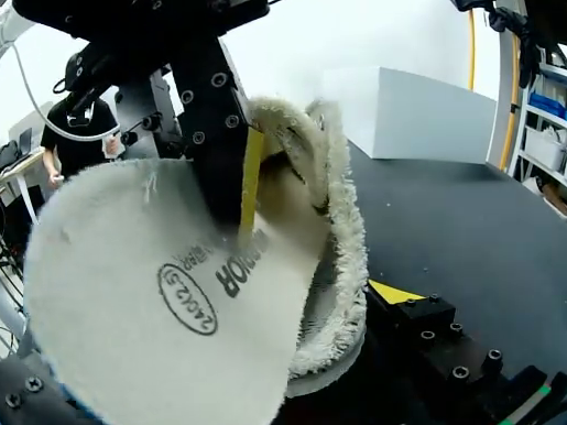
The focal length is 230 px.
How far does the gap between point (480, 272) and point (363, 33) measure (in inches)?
60.36

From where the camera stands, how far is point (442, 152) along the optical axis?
32.7cm

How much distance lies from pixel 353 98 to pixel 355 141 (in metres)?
0.08

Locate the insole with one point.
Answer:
[156, 307]

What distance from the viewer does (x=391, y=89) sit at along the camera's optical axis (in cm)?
27.1

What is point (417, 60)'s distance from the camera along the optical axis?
1132mm

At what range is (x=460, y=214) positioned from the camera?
19.4 cm

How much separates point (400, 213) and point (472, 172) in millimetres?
246

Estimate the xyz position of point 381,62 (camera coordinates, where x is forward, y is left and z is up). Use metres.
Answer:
(1.166, -0.626, 0.960)

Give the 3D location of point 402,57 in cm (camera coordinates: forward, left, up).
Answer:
(113.6, -78.4, 101.8)

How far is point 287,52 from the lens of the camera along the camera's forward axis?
45.33 inches

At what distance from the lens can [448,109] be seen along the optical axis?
0.932 ft

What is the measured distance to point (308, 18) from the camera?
102.5 cm

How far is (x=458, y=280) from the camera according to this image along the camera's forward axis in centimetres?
12.5

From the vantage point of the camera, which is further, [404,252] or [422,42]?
[422,42]

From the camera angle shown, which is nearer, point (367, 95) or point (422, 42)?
point (367, 95)

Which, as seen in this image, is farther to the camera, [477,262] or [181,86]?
[477,262]

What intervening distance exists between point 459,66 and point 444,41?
23.7 cm
